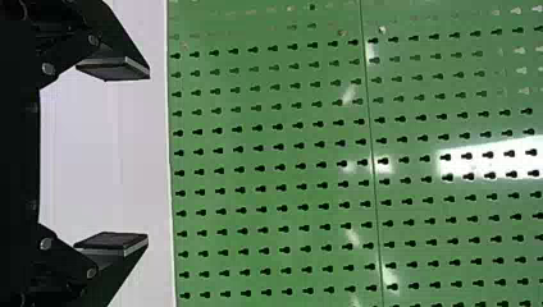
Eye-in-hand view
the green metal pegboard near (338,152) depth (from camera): 67.1 cm
